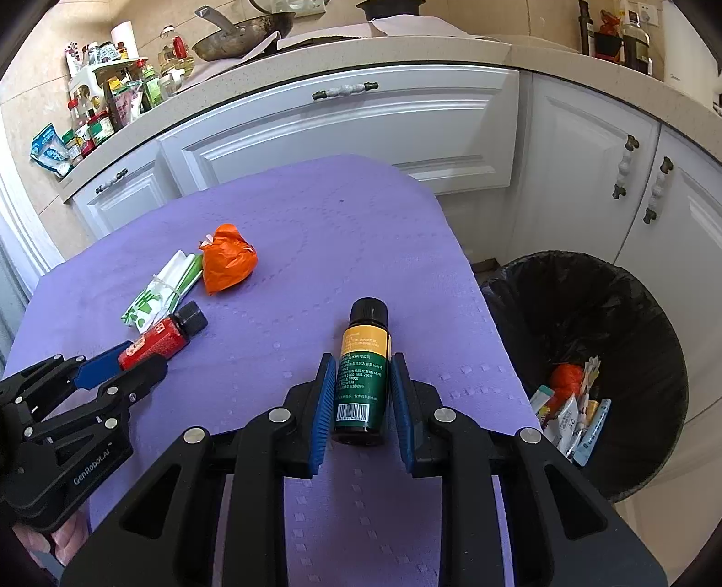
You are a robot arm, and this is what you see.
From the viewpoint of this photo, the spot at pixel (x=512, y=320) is 27.7 cm away.
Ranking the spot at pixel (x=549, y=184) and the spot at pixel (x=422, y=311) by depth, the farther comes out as the spot at pixel (x=549, y=184).
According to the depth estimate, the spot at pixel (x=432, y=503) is 8.7 cm from the camera.
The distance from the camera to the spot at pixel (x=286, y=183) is 30.0 cm.
